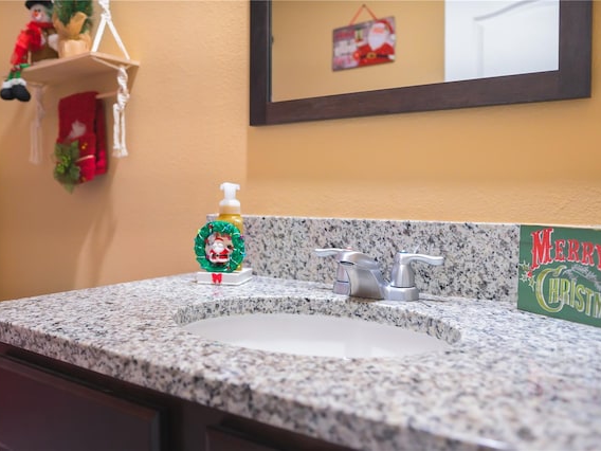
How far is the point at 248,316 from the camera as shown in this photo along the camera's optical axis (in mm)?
789

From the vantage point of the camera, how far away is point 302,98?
0.99m

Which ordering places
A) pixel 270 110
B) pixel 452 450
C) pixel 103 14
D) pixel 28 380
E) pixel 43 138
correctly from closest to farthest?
1. pixel 452 450
2. pixel 28 380
3. pixel 270 110
4. pixel 103 14
5. pixel 43 138

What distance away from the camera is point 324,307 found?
79 centimetres

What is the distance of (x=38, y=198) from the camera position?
62.3 inches

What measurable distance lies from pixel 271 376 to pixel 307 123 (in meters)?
0.66

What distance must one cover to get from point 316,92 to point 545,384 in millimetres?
719

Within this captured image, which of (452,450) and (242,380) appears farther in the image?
(242,380)

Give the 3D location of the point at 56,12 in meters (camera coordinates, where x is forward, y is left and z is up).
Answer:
(1.29, 0.66, 0.58)

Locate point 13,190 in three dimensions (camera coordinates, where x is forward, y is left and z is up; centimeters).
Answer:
(168, 101, 12)

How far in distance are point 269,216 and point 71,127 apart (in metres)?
0.73

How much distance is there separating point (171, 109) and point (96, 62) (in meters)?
0.23

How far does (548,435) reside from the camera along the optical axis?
0.32 meters

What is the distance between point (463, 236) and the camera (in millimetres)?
791

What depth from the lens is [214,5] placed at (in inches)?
44.3

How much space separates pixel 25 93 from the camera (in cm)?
137

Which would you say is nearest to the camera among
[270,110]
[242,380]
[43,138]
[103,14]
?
[242,380]

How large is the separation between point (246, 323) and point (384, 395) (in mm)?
431

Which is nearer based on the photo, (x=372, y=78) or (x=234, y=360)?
(x=234, y=360)

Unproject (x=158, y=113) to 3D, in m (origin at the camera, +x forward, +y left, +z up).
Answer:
(1.23, 0.36, 0.28)

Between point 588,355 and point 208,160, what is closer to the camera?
point 588,355

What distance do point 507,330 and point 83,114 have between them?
1214mm

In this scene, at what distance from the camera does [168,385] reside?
1.49 feet
